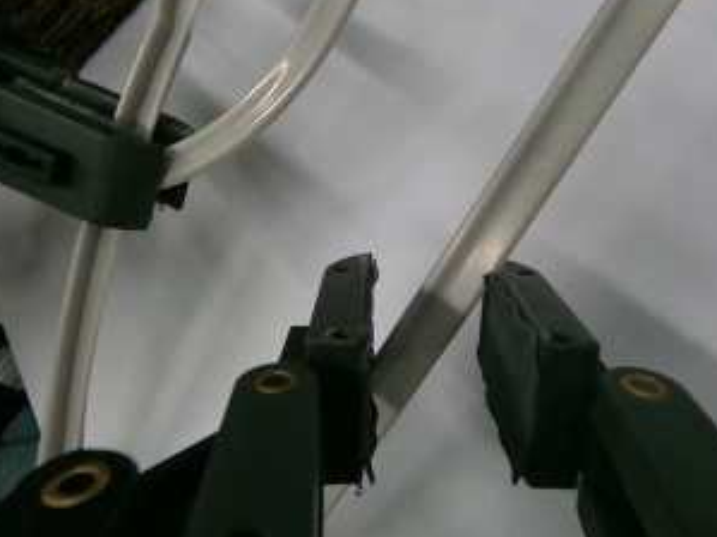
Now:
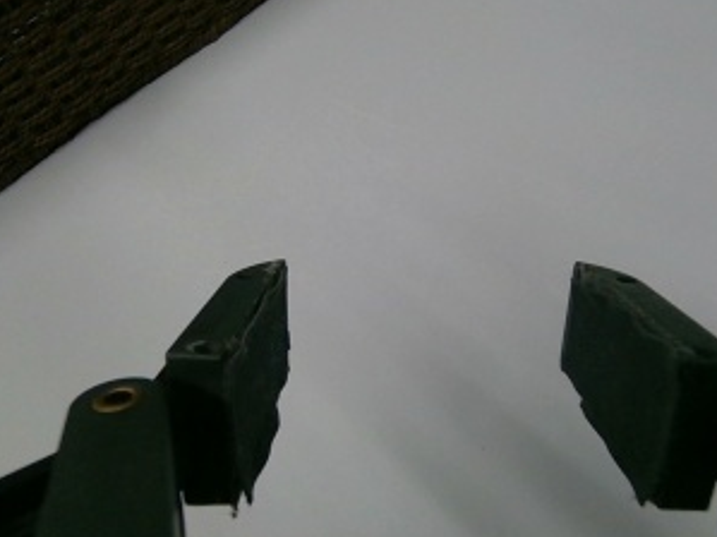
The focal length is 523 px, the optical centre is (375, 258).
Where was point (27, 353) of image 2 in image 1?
[123, 321]
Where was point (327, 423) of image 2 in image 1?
hidden
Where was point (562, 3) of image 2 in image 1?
out of view
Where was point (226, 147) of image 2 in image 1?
out of view
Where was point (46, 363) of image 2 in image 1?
[148, 339]
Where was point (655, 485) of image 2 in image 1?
on the gripper
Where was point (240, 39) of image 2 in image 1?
out of view
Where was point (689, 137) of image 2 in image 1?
out of view
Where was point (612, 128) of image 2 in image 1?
out of view
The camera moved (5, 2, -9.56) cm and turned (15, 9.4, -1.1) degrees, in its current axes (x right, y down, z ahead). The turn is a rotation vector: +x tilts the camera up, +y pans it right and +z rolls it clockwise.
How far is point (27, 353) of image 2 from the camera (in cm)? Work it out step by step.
Match in image 1: (123, 321)
Lens distortion: small
Corrected for the turn = (123, 321) rotated by (-15, -9.4, 1.1) degrees = (-21, 477)
Parallax in y = 477 - 353 = 124 px
Pixels from centre = 477 - 258 = 219 px
Depth = (focal length · move down - pixels from centre · move ahead) / parallax = (523 · 2 - 219 · (-9.56)) / 124 = (1046 - (-2093.64)) / 124 = 3139.64 / 124 = 25.3 cm
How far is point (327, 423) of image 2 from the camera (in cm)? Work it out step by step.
Match in image 1: hidden, so can't triangulate
Estimated depth ≈ 19.1 cm
